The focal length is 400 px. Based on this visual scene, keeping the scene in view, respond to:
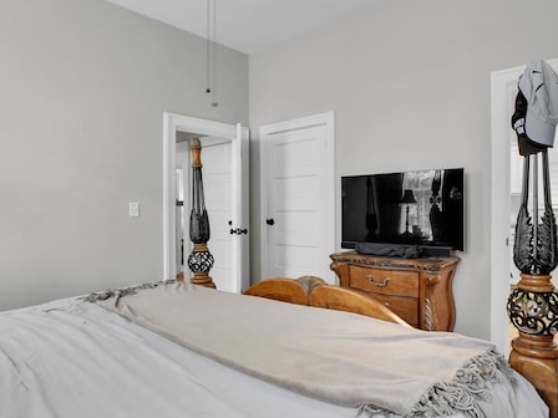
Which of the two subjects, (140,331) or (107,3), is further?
(107,3)

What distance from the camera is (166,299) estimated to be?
6.05ft

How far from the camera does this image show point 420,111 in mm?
3167

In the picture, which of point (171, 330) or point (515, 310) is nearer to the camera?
point (515, 310)

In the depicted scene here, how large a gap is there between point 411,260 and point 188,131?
2382 millimetres

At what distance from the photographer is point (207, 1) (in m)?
3.31

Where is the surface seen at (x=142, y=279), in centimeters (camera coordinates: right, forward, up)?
(-118, 349, -61)

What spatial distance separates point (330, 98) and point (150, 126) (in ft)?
5.46

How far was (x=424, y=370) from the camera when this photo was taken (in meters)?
1.01

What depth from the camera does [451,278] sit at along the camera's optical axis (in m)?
2.93

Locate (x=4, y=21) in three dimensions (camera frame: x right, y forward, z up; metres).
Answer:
(-1.88, 2.80, 1.28)

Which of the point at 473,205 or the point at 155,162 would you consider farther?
the point at 155,162

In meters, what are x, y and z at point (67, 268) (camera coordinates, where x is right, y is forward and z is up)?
(-1.58, 3.05, -0.44)

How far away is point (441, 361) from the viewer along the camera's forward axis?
1.06 meters

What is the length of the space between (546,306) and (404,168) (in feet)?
7.27

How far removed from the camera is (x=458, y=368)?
1.00 metres

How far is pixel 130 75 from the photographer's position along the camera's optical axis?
3.43 meters

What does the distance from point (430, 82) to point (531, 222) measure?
7.17 feet

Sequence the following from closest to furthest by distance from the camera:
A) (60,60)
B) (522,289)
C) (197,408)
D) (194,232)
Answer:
(197,408)
(522,289)
(194,232)
(60,60)

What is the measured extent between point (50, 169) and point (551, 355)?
10.4 feet

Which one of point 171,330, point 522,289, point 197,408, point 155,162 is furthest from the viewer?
point 155,162

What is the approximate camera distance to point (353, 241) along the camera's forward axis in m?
3.42

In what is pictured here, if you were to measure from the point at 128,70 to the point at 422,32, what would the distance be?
8.02 ft
